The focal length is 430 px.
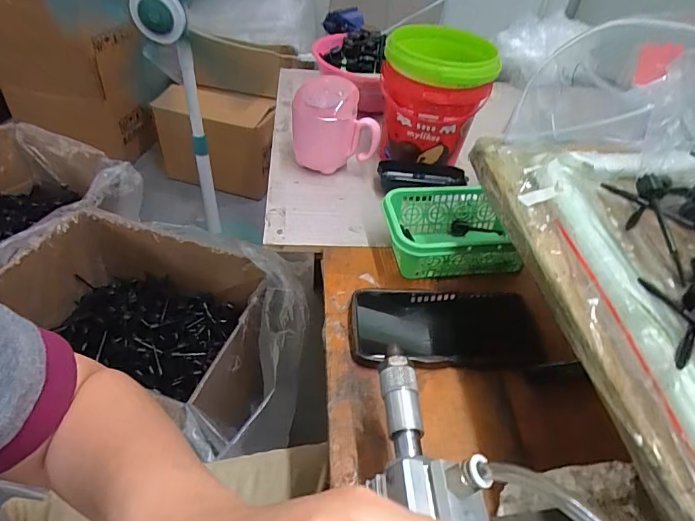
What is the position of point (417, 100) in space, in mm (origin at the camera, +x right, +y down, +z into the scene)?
(80, -184, 494)

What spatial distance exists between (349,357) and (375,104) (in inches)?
16.66

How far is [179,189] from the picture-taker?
5.548ft

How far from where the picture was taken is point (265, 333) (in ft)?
2.176

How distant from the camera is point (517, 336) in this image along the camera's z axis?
378mm

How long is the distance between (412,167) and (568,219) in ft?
0.964

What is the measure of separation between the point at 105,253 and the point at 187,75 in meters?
0.459

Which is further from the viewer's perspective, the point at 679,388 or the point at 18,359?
the point at 18,359

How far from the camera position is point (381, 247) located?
0.471 m

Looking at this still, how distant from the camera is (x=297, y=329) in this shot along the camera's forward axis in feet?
2.215

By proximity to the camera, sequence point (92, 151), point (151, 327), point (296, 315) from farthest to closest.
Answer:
point (92, 151)
point (151, 327)
point (296, 315)

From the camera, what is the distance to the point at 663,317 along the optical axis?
21.2 cm

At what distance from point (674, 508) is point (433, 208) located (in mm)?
338

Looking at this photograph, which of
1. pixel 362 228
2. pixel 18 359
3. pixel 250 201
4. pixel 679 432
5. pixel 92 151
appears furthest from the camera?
pixel 250 201

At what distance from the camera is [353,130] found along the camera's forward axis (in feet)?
1.667

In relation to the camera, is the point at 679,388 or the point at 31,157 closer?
the point at 679,388

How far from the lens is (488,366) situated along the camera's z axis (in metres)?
0.365

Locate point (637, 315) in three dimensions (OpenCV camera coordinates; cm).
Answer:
(14.8, 2.8, 22.0)

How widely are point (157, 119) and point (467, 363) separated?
1.662m

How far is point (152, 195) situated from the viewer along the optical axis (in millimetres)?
1656

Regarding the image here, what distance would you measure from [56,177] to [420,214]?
1.122 meters

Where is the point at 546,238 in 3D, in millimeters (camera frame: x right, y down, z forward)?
(131, -14, 282)

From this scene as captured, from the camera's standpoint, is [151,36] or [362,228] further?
[151,36]
